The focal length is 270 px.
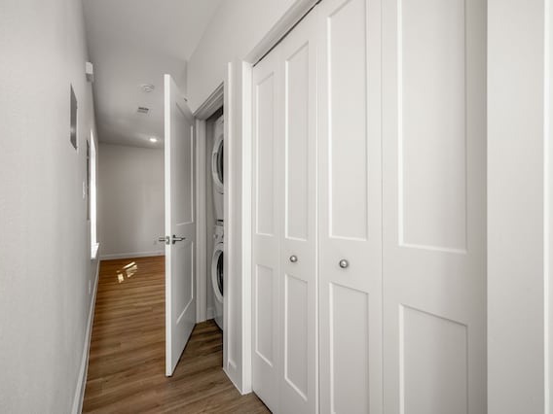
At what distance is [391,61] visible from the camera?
92 cm

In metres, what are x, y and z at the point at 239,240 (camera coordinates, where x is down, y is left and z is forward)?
(0.22, 0.25, 1.80)

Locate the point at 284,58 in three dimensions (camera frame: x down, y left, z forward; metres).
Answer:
(-0.81, -0.04, 1.48)

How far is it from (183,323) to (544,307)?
89.7 inches

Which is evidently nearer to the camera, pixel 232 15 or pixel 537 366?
pixel 537 366

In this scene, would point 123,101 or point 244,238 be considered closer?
point 244,238

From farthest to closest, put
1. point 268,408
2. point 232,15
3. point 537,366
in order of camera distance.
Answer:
1. point 232,15
2. point 268,408
3. point 537,366

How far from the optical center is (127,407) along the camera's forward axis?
1582mm

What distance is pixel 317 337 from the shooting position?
1244mm

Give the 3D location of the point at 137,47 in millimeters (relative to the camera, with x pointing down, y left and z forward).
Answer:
(-1583, 1374, 2653)

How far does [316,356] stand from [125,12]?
2821 millimetres

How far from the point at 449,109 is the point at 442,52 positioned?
0.17 metres

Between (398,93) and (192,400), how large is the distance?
1952 mm

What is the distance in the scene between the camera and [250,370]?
176 cm

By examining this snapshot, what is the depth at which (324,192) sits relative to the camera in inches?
47.6

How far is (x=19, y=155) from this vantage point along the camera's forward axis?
2.07 ft

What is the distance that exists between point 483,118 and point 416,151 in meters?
0.18

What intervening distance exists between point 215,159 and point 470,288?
7.72ft

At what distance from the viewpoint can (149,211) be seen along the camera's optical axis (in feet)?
22.9

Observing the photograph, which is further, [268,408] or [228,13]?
[228,13]

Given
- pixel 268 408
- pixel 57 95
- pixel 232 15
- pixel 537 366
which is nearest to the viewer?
pixel 537 366

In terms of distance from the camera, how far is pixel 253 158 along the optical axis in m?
1.74

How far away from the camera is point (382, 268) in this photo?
96 centimetres
